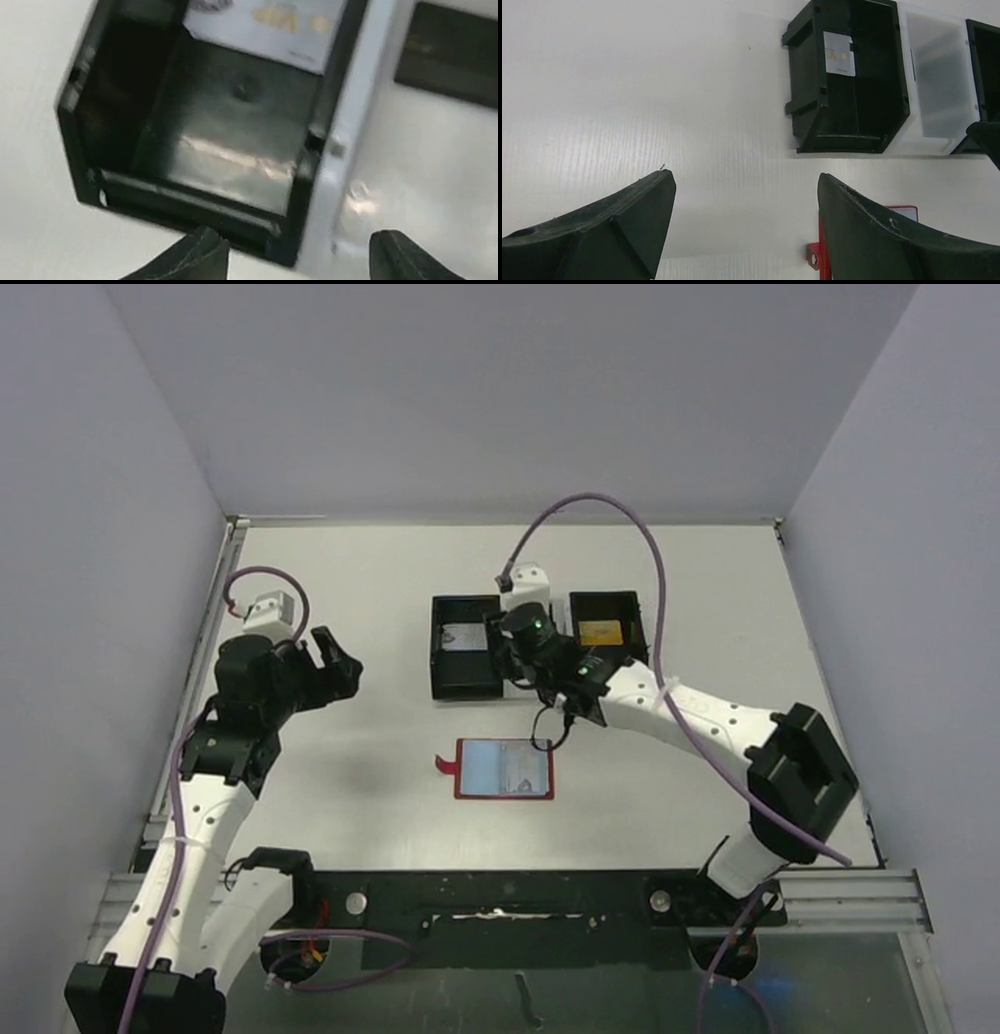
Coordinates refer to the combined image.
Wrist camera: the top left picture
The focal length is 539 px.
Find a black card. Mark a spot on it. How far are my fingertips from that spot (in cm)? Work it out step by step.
Where the fingertips would meet: pixel (296, 241), depth ≈ 14.9 cm
Black card: pixel (478, 55), depth ≈ 30.8 cm
Forward = object depth − fingertip depth = 30.8 − 14.9 = 15.9 cm
Right of the fingertips ≈ 10.2 cm
Down from the fingertips ≈ -8.7 cm
Total distance = √(forward² + right² + down²) = √(15.9² + 10.2² + (-8.7)²) = 20.8 cm
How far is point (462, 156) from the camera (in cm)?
30.3
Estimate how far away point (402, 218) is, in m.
0.299
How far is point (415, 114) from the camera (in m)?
0.309
